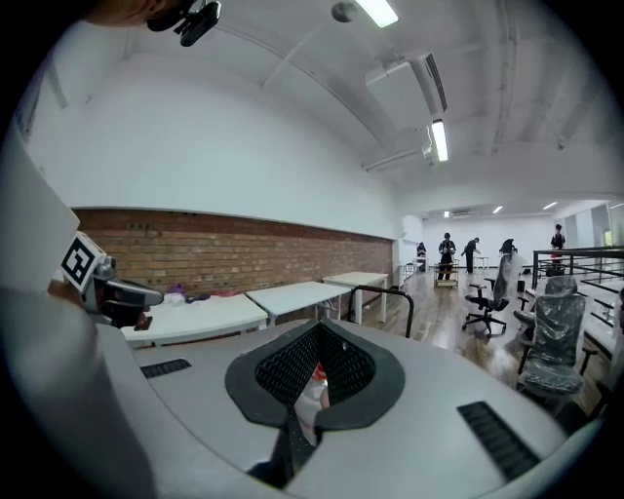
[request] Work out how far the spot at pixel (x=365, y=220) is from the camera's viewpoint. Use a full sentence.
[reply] Seen from the camera, the spot at pixel (x=365, y=220) lies at a depth of 2.54 meters.
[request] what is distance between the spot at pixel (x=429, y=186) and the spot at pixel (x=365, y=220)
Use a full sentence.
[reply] The actual distance between the spot at pixel (x=429, y=186) and the spot at pixel (x=365, y=220) is close to 2.41 meters.
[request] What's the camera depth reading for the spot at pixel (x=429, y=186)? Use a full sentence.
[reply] The spot at pixel (x=429, y=186) appears at a camera distance of 3.13 meters.
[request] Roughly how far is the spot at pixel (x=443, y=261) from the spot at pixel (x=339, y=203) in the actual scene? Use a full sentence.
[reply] The estimated distance from the spot at pixel (x=339, y=203) to the spot at pixel (x=443, y=261) is 3.89 meters.
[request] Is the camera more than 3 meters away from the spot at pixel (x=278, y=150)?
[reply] No.
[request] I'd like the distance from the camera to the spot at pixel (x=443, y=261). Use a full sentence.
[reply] The camera depth at the spot at pixel (x=443, y=261) is 3.61 meters.
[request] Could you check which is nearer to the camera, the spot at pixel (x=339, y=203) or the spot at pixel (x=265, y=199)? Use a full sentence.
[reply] Out of the spot at pixel (x=339, y=203) and the spot at pixel (x=265, y=199), closest to the camera is the spot at pixel (x=265, y=199).
